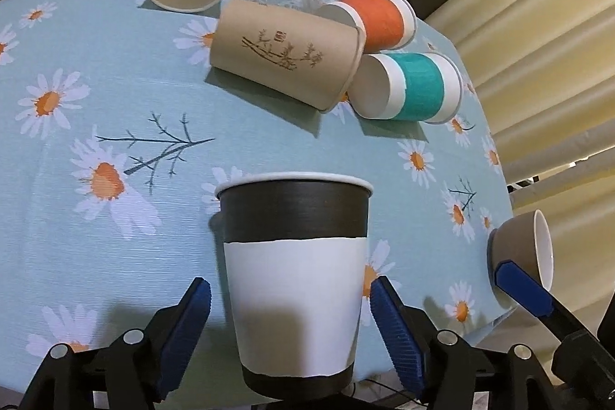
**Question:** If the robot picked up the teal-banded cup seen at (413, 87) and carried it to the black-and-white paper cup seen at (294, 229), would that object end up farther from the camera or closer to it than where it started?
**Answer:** closer

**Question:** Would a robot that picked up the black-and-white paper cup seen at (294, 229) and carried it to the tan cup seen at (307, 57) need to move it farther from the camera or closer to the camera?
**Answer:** farther

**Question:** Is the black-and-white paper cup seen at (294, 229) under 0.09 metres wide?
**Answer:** yes

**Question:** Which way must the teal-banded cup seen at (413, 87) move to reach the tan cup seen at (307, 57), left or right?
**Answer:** left

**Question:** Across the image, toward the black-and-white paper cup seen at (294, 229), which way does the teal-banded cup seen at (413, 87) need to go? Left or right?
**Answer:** left

